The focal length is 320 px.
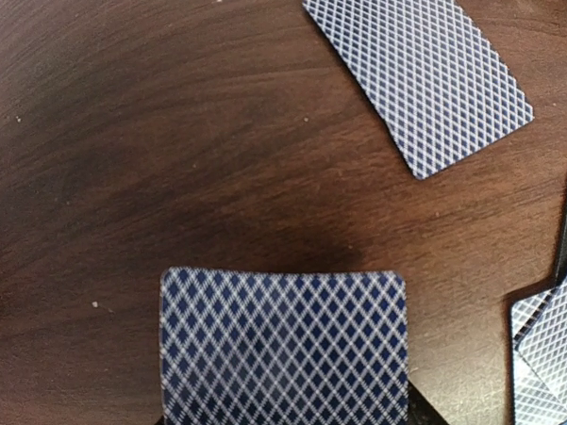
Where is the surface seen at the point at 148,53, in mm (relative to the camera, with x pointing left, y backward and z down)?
(59, -118, -69)

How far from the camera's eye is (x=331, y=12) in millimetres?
109

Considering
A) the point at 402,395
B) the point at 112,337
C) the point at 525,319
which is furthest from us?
the point at 112,337

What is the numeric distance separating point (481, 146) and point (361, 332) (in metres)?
0.079

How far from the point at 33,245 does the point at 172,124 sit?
3.45 inches

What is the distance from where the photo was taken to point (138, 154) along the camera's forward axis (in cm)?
11.3

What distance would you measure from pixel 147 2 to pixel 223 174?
0.102 m

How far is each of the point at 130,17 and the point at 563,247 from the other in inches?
8.41

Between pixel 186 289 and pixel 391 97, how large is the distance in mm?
89

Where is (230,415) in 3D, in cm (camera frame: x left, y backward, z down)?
(1.2, -6.1, 4.6)

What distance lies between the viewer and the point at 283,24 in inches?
4.41

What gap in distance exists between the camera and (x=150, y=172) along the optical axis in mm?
111

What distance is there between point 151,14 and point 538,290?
0.661ft

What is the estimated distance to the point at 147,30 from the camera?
0.394 feet

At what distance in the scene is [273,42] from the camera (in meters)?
0.112

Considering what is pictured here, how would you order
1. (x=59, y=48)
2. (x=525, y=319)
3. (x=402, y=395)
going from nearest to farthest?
(x=402, y=395) → (x=525, y=319) → (x=59, y=48)

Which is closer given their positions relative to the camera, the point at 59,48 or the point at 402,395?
the point at 402,395

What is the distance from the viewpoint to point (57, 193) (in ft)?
0.382

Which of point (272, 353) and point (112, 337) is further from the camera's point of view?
point (112, 337)

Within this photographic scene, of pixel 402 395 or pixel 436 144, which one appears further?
pixel 436 144

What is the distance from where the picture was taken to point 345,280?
77 millimetres

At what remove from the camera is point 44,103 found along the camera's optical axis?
0.124 meters

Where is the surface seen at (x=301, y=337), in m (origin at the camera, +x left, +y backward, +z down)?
(-0.004, -0.071, 0.029)
